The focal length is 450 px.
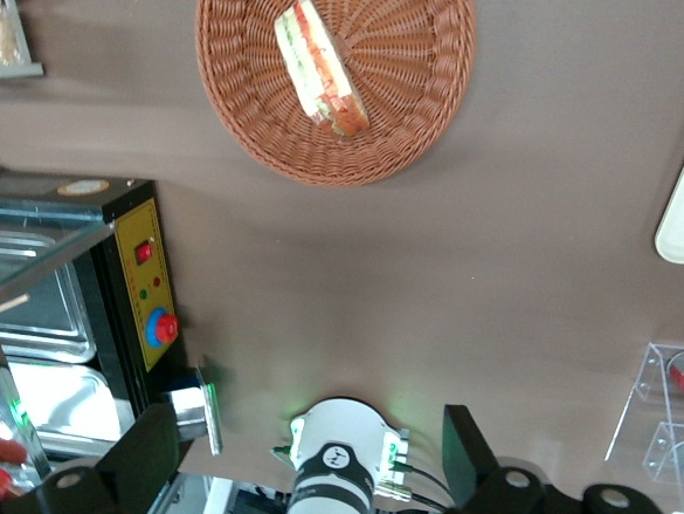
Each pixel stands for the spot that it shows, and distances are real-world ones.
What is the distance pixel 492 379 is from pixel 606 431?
19.9 centimetres

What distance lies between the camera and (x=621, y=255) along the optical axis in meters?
0.572

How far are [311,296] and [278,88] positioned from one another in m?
0.293

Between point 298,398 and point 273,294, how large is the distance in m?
0.205

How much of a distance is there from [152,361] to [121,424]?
0.415ft

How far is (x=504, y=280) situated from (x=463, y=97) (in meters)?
0.247

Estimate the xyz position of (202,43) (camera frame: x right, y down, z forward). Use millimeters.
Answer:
(-150, -230, 494)

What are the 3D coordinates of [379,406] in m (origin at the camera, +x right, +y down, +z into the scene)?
(0.062, 0.250, 0.753)

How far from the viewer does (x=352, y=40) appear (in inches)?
20.02

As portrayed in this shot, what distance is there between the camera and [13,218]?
0.562 meters

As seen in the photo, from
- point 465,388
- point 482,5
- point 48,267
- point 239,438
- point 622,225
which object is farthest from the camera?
point 239,438

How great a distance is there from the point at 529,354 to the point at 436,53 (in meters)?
0.433

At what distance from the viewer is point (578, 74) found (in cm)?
49.4

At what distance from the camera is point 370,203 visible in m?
0.597

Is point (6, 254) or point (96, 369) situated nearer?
point (6, 254)

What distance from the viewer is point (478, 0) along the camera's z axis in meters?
0.480

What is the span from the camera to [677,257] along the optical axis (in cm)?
55.7

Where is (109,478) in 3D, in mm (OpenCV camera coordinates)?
(-58, 55, 112)

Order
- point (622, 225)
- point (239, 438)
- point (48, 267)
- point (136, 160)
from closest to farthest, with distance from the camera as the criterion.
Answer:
point (48, 267), point (622, 225), point (136, 160), point (239, 438)

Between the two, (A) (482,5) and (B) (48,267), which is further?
(A) (482,5)

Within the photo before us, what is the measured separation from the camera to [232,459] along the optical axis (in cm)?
86.7

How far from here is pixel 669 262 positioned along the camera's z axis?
1.856 ft

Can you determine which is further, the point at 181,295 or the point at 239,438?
the point at 239,438
